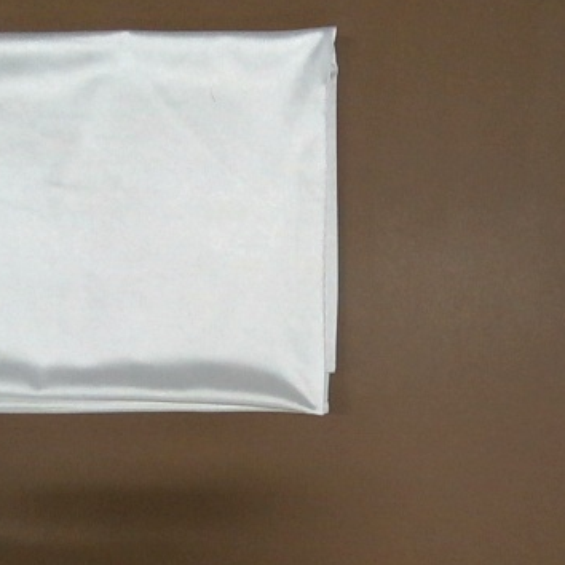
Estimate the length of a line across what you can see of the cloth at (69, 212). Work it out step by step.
Physical span ≈ 34.9 cm
Opposite edges: (69, 35), (70, 411)
Span in the image = √((70 - 69)² + (411 - 35)²) = 376 px
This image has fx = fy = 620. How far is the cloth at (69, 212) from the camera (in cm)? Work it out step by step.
Distance from the camera = focal length × physical span / span in the image = 620 × 34.9 / 376 = 57.5 cm
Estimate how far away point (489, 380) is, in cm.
57.8
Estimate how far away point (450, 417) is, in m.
0.580
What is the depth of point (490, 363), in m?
0.577
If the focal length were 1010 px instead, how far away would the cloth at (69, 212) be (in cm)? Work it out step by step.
Distance from the camera = focal length × physical span / span in the image = 1010 × 34.9 / 376 = 93.7 cm
